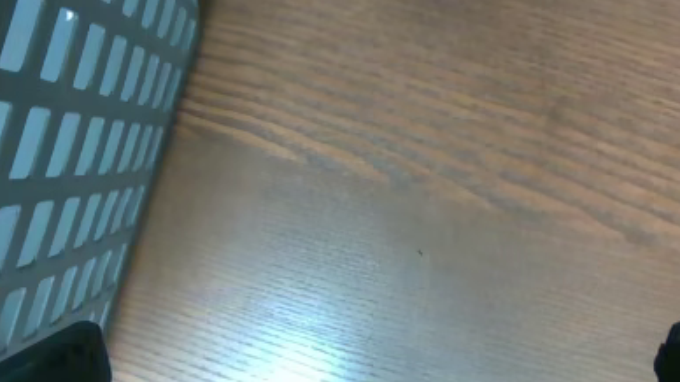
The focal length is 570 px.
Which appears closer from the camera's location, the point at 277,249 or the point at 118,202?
the point at 118,202

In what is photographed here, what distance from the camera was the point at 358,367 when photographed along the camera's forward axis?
0.393 metres

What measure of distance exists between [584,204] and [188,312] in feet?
0.919

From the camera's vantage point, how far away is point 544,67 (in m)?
0.377

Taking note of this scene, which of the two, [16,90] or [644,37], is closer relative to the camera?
[16,90]

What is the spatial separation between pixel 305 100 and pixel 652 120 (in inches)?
9.34

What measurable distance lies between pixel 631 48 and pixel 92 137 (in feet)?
1.108

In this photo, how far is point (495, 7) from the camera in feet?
1.243

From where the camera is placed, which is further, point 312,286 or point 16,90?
point 312,286

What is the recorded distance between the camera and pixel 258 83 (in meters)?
0.395

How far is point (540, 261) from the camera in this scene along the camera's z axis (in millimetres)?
380

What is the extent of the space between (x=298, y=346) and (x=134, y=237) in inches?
5.30

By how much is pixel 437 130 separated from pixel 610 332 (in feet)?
0.587

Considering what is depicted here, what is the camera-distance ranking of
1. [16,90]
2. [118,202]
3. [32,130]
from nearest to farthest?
[16,90]
[32,130]
[118,202]

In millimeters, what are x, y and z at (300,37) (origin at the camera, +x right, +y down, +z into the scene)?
(-27, -106, 392)

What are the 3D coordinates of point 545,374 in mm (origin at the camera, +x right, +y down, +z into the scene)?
(139, 123, 382)

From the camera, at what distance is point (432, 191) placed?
1.266 ft

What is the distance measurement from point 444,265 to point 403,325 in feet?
0.160

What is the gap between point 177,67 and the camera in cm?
36.6

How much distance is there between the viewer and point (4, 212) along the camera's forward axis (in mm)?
213

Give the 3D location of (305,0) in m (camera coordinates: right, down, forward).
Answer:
(-0.024, -0.132, 0.391)

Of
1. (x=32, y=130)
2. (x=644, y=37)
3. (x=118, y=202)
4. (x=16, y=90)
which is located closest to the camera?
(x=16, y=90)

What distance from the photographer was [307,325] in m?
0.396
